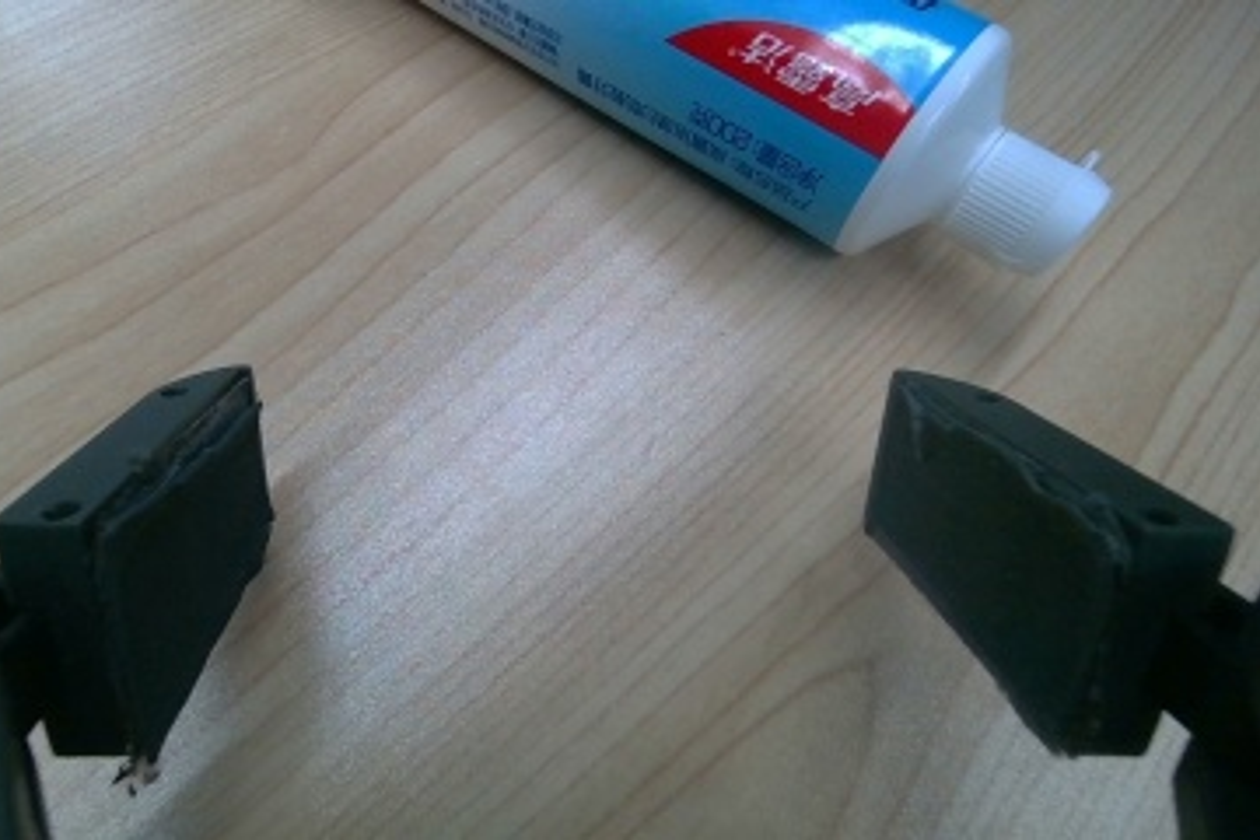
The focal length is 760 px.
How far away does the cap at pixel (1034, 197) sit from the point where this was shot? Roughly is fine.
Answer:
4 inches
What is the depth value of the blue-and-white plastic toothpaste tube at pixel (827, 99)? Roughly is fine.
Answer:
4 inches
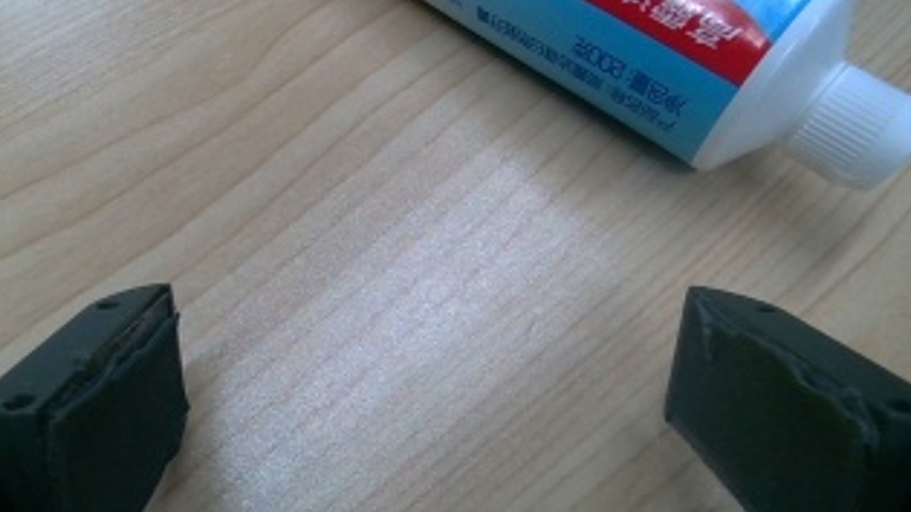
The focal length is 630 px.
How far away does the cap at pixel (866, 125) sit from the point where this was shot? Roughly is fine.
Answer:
4 inches
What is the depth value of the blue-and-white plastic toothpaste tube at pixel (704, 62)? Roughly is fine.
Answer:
4 inches
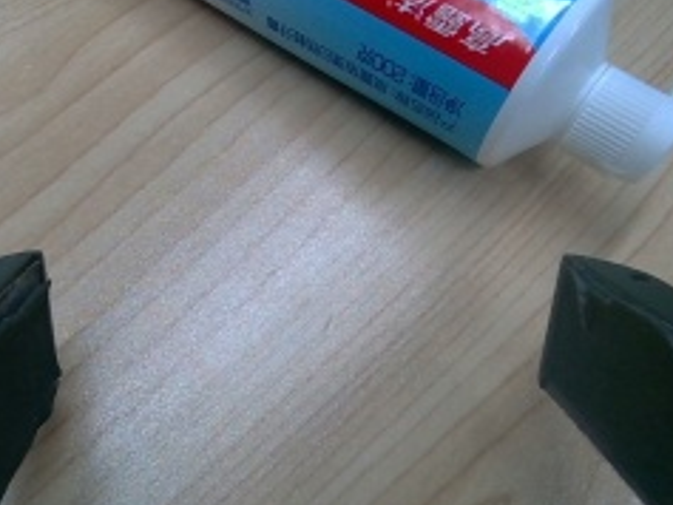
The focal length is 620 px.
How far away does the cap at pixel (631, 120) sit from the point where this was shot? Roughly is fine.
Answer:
4 inches
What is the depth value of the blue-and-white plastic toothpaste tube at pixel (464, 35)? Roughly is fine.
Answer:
4 inches
